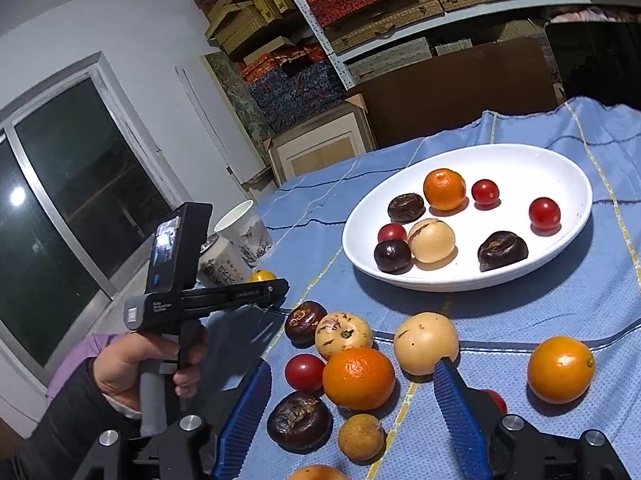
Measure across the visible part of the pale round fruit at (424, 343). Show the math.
Physical size ~ 4.2 cm
Opposite edges: (396, 358), (455, 328)
Size in pixels = sqrt((455 - 396)**2 + (358 - 328)**2) = 66 px
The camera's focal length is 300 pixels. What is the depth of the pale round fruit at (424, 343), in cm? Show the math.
Distance = focal length * physical size / size in pixels = 300 * 4.2 / 66 = 19.1 cm
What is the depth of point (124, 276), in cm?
113.6
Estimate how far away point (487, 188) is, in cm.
27.2
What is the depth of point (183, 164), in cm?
124.9
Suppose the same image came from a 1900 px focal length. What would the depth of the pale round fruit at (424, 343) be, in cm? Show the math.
Distance = focal length * physical size / size in pixels = 1900 * 4.2 / 66 = 120.9 cm
